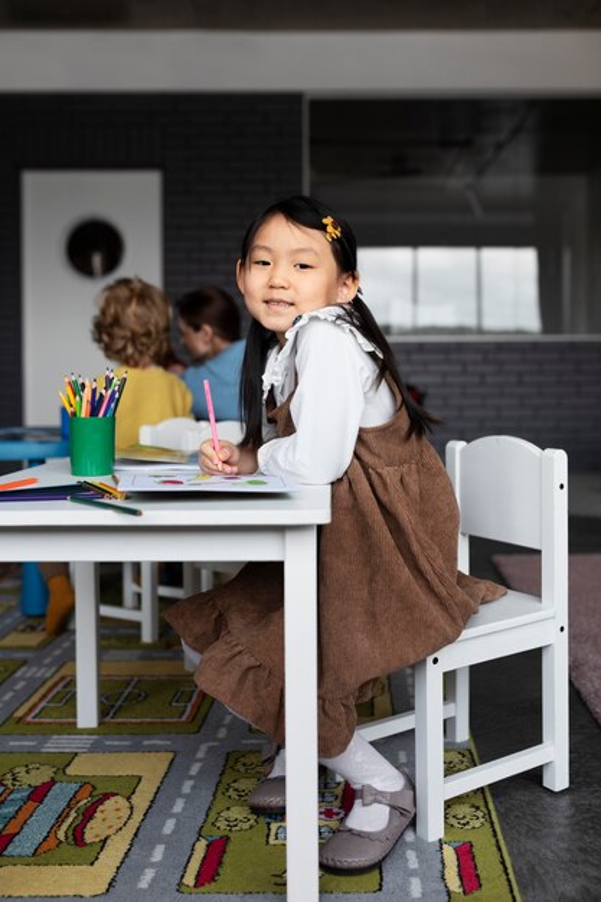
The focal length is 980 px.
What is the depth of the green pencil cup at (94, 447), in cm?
151.0
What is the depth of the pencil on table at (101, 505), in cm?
111.9
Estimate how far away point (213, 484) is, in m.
1.194
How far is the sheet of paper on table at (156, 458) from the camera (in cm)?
176.6
